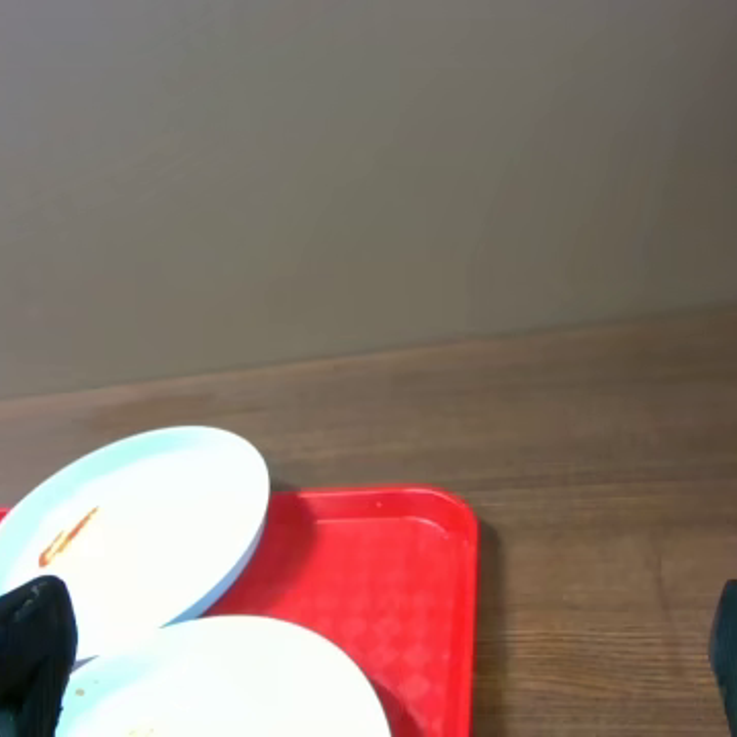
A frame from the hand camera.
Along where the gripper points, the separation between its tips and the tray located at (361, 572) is 21.2 centimeters.
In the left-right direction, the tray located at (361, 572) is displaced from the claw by 1.9 centimeters left.
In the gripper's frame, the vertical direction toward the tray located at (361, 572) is down.
